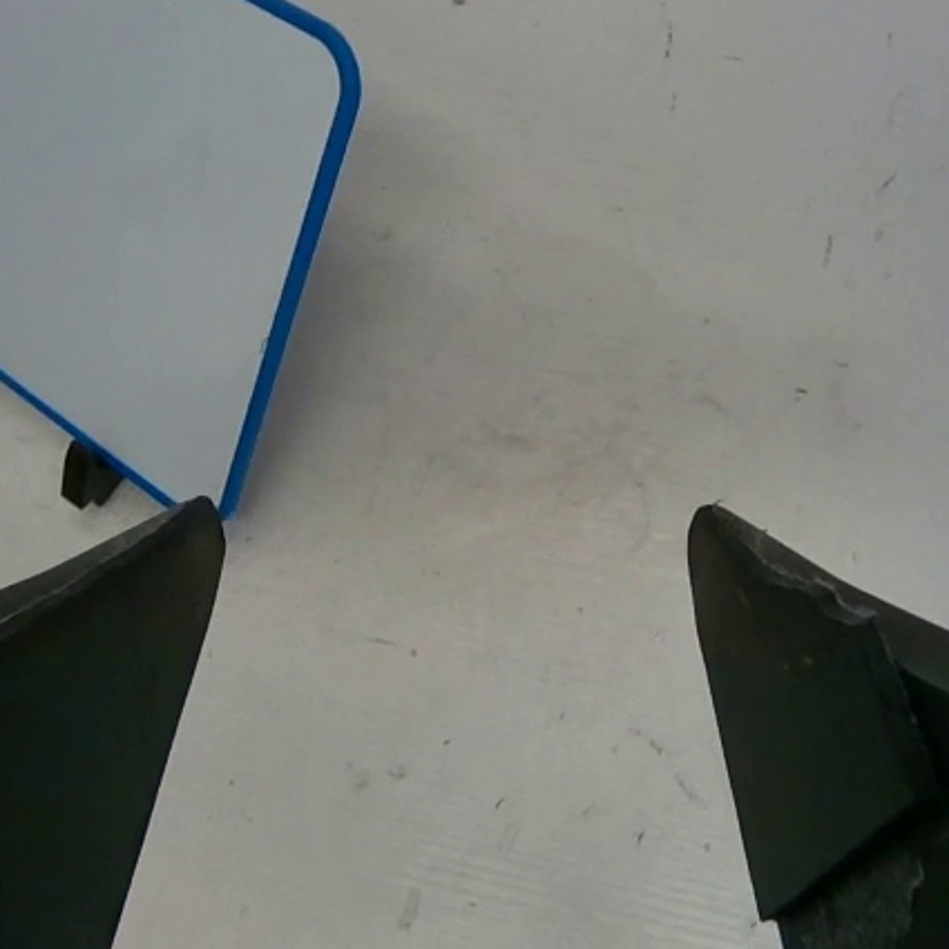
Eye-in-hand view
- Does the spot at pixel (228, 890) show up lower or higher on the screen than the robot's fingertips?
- Lower
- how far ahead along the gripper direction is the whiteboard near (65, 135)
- About 8.6 inches
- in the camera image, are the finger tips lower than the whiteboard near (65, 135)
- Yes
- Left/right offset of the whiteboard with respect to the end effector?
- Left by 6.3 inches
